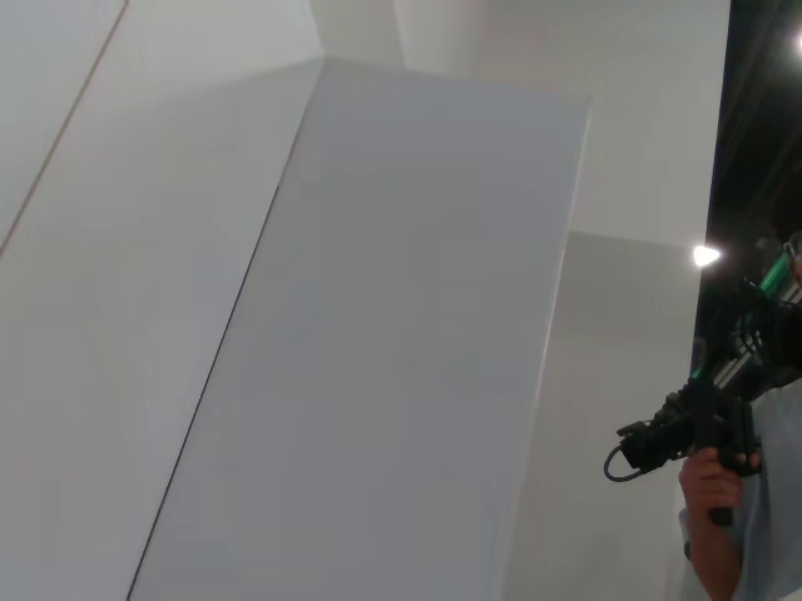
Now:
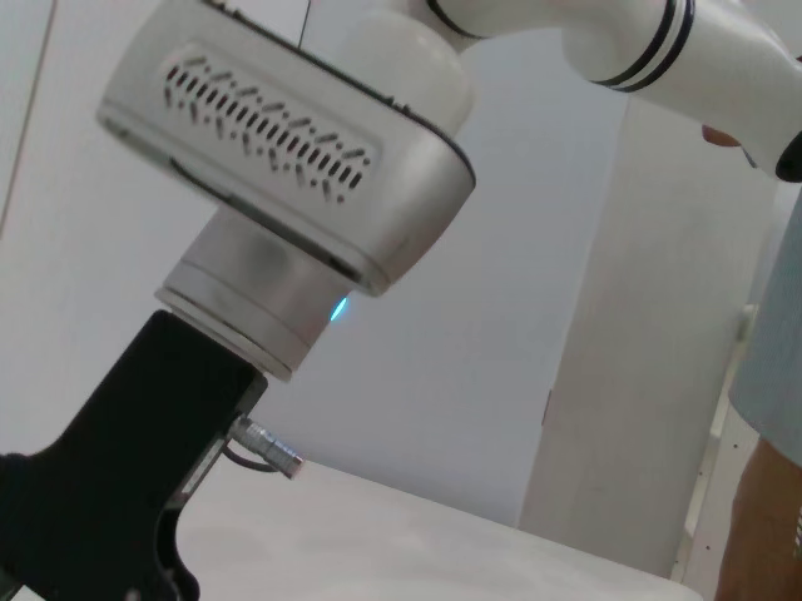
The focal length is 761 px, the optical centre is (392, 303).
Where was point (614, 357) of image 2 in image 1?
out of view
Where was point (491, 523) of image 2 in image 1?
out of view
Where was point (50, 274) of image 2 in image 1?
out of view
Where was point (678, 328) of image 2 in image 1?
out of view
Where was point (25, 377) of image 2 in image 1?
out of view
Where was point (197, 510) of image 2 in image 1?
out of view
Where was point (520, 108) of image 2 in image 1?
[422, 454]
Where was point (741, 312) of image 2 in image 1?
out of view
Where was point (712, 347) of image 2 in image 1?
out of view
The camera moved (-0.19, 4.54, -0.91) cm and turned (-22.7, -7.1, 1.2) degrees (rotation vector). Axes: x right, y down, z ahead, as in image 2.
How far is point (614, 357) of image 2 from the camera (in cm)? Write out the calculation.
Match in image 1: out of view, so can't triangulate
Estimated depth ≈ 181.7 cm
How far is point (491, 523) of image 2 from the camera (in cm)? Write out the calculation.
Match in image 1: out of view, so can't triangulate
Estimated depth ≈ 85.6 cm
